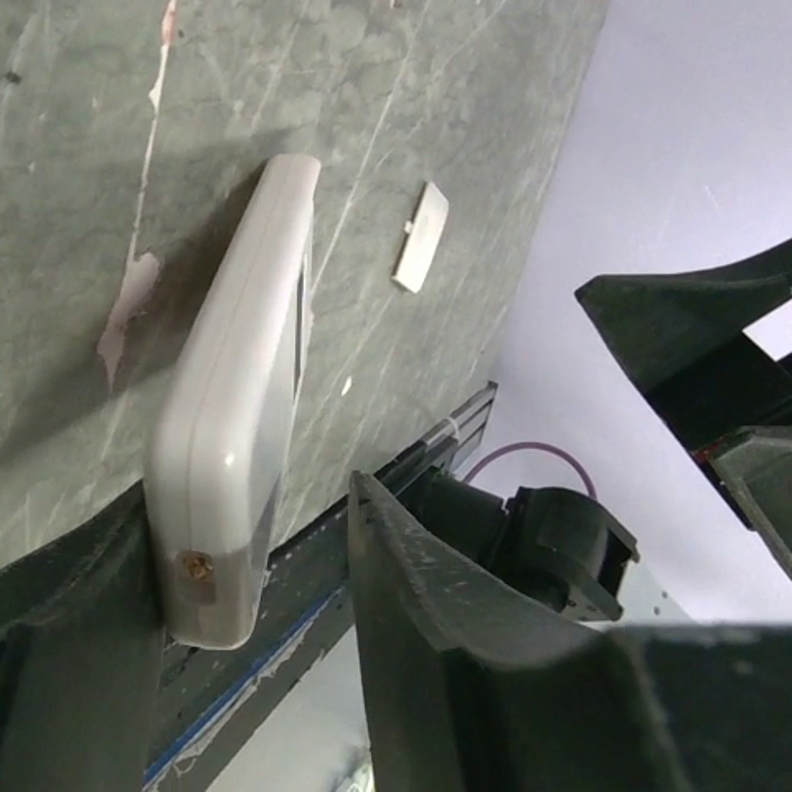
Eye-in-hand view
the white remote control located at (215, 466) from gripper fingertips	1.6 inches
